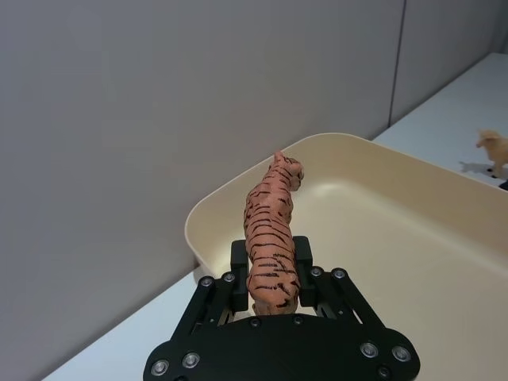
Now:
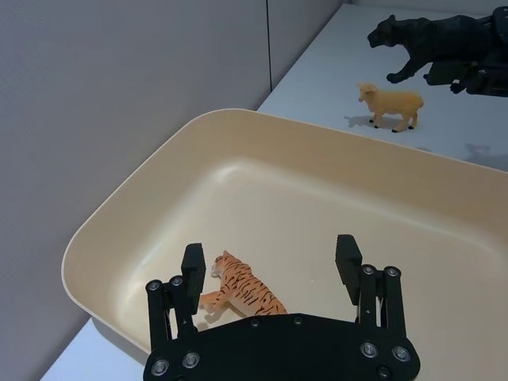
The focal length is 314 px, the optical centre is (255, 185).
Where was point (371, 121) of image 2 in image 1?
[489, 170]
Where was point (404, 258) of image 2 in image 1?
[491, 308]
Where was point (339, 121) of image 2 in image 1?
[453, 165]
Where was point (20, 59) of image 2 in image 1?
[202, 73]
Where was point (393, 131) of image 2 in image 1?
out of view
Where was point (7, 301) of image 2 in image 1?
[151, 233]
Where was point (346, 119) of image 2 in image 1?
[460, 164]
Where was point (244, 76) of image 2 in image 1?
[362, 109]
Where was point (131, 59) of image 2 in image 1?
[270, 82]
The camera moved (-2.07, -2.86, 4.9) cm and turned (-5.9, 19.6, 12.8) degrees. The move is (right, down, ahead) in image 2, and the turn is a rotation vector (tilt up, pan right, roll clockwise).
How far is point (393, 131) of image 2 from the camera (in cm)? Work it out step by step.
Match in image 1: out of view, so can't triangulate
Depth ≈ 42.9 cm
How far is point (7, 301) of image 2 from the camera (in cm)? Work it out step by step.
Match in image 1: (151, 233)
Lens distortion: small
With the camera's turn undone = (151, 233) rotated by (5.9, -19.6, -12.8) degrees = (28, 245)
Shift in y = 245 − 301 = -56 px
Pixels from centre = 245 − 185 = 60 px
Depth = (focal length × move down − pixels from centre × move ahead) / shift = (314 × (-2.86) − 60 × 4.9) / (-56) = (-898.04 − 294) / (-56) = -1192.04 / (-56) = 21.3 cm
